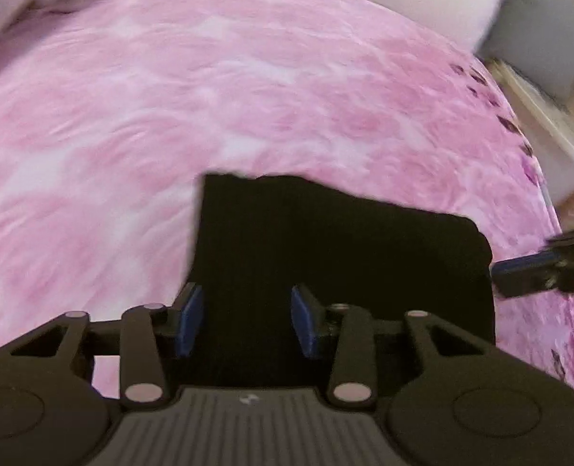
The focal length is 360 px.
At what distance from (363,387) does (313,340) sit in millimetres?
36

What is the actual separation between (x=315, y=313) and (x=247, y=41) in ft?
1.375

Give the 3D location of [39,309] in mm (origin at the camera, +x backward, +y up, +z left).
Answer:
(-208, -58, 177)

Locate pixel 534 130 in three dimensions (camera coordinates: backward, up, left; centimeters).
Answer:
(-72.0, 24.7, -64.1)

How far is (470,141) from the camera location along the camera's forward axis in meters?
0.454

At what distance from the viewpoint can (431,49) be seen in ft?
1.946

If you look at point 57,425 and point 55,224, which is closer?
point 57,425

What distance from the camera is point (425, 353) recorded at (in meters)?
0.078

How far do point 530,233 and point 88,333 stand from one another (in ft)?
1.668

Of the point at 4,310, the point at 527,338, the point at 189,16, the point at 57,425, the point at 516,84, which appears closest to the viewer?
the point at 57,425

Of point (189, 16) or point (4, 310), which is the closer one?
point (4, 310)

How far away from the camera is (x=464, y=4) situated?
2.224ft

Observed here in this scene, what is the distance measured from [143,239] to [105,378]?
11.2 cm

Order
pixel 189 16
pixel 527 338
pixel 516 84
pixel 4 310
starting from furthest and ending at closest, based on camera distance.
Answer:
pixel 516 84 → pixel 189 16 → pixel 527 338 → pixel 4 310

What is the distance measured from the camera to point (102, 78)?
32.6 cm

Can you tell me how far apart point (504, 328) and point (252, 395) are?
1.077ft

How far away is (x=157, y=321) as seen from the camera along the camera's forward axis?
3.84 inches

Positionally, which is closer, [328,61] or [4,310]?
[4,310]

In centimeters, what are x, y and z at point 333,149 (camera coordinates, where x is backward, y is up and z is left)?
(-35.7, 8.6, -4.8)

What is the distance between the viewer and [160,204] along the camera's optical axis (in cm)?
27.5

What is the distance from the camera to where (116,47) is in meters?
0.356

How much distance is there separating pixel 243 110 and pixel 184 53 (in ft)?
0.398

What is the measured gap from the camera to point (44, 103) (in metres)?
0.289
